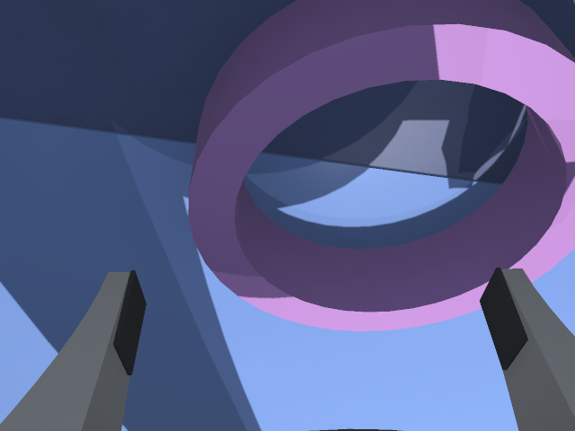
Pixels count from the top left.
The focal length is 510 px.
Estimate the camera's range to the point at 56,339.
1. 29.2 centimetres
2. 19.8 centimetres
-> 2
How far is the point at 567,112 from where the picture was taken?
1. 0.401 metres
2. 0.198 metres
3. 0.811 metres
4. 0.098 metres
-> 4
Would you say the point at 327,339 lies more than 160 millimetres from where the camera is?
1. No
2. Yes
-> 2
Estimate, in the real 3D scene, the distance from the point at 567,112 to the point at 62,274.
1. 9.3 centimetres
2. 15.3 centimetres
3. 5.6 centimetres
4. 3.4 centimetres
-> 2
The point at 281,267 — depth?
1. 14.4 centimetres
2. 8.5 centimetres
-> 1
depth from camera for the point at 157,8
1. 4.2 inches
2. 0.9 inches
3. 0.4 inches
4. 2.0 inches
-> 1
